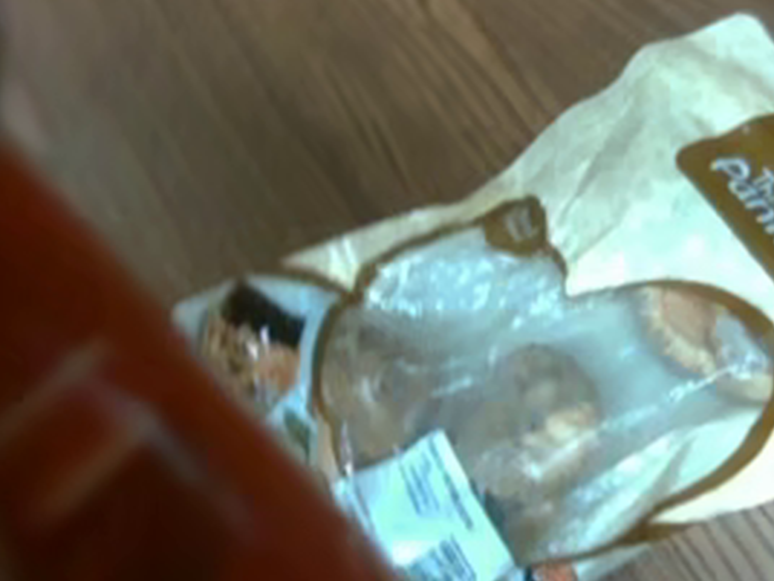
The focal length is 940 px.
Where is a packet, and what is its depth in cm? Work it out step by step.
Position in the image: (573, 362)
Opposite edges: (514, 167), (705, 517)
Apparent size = sqrt((705 - 514)**2 + (517 - 167)**2) = 399 px
Physical size ~ 12.9 cm
Distance from the camera = focal length * physical size / apparent size = 940 * 12.9 / 399 = 30.4 cm
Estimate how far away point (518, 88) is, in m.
0.332
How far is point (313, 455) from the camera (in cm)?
27.9
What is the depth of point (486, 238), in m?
0.303
